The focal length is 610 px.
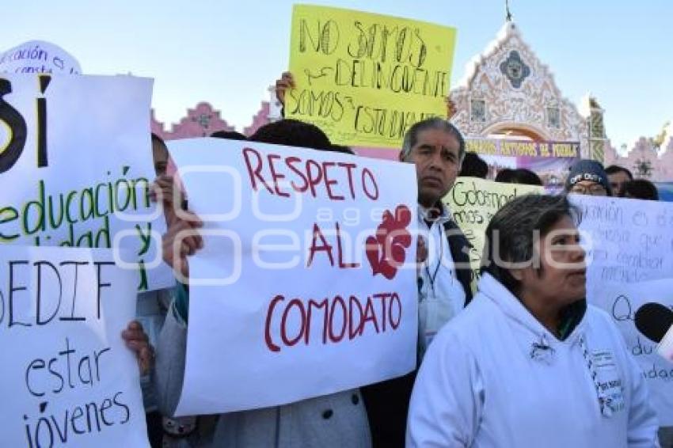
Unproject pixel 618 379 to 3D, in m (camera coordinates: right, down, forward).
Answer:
(0.89, 0.49, 1.92)

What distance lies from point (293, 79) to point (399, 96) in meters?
0.64

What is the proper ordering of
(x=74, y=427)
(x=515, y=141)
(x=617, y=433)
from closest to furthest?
(x=74, y=427) → (x=617, y=433) → (x=515, y=141)

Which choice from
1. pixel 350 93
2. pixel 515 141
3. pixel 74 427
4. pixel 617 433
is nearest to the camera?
pixel 74 427

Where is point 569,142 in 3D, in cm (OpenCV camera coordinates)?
(651, -229, 1709)

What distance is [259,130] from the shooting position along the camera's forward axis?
2.06m

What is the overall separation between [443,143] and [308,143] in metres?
0.72

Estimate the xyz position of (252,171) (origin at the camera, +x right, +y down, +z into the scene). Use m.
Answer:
(-0.24, -0.15, 1.78)

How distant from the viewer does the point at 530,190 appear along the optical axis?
12.0ft

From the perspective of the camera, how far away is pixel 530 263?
193 centimetres

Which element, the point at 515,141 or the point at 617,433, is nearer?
the point at 617,433

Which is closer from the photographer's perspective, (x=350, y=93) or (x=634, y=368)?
(x=634, y=368)

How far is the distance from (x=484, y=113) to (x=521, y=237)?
15.1 meters

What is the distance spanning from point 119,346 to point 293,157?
2.42ft

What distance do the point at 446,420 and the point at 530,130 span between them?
16.6m

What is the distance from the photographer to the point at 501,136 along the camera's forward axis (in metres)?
15.6

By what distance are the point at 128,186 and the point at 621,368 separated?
5.42 feet

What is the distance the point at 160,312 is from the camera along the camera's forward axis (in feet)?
6.52

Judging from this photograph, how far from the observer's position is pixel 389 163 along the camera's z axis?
2154 mm

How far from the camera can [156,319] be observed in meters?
1.96

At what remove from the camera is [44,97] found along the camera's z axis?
5.58 ft

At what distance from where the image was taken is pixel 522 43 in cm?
1759

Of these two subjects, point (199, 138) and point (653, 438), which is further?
point (653, 438)
